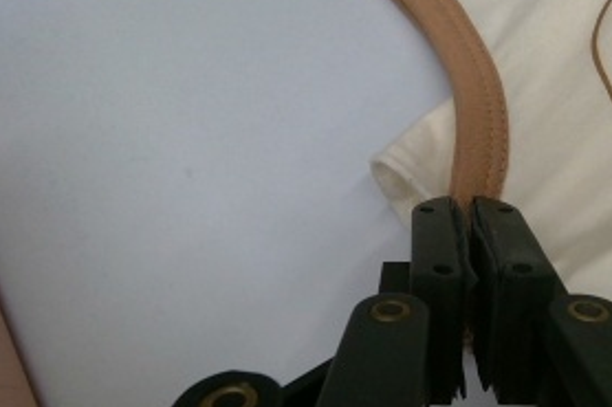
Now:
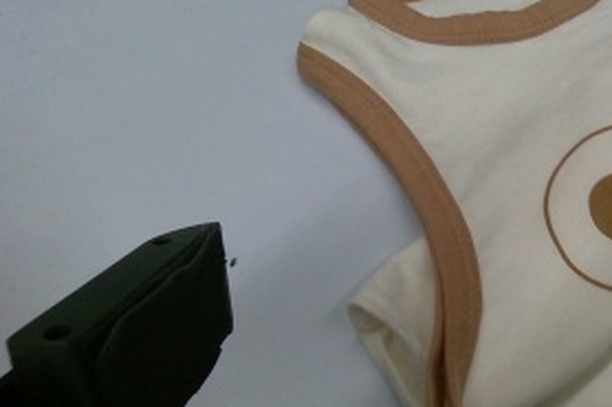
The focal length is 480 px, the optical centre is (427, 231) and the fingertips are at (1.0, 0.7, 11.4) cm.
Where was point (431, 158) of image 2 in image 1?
[462, 5]
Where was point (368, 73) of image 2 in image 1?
out of view
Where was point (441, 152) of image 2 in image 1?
out of view
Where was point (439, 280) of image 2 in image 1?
[458, 136]
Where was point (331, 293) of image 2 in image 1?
[360, 164]
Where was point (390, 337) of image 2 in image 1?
[418, 203]
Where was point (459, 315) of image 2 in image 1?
[476, 175]
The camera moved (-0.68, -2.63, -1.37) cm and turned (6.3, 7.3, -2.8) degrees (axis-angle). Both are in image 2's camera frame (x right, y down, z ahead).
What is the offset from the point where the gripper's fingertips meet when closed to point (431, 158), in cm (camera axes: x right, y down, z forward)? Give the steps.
Match in image 1: (462, 5)
Lens distortion: small
Without the rotation = (462, 5) rotated by (-6.3, -7.3, 2.8) degrees = (410, 67)
Disparity in y = 67 - 158 = -91 px
Pixels from centre = 67 - 231 = -164 px
Depth = (focal length * move down - pixels from centre * move ahead) / disparity = (480 * (-2.63) - (-164) * (-1.37)) / (-91) = (-1262.4 - 224.68) / (-91) = -1487.08 / (-91) = 16.3 cm
Right of the camera = (x - centre x) * depth / focal length = (431 - 427) * 16.3 / 480 = 0.1 cm
Down from the camera = (y - centre y) * depth / focal length = (158 - 231) * 16.3 / 480 = -2.5 cm
Offset = (right, down, depth) - fingertips = (0.1, -2.5, 16.3) - (1.0, 0.7, 11.4) = (-0.9, -3.2, 4.9) cm
If I closed now, would that point be between the fingertips? no
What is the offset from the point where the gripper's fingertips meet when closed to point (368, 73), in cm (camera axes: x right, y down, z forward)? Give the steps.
Match in image 1: out of view, so can't triangulate
Estimated depth: about 17.9 cm
Right of the camera = (x - centre x) * depth / focal length = (368 - 427) * 17.9 / 480 = -2.2 cm
Down from the camera = (y - centre y) * depth / focal length = (73 - 231) * 17.9 / 480 = -5.9 cm
Offset = (right, down, depth) - fingertips = (-2.2, -5.9, 17.9) - (1.0, 0.7, 11.4) = (-3.2, -6.6, 6.5) cm
If I closed now, would that point be between the fingertips? no
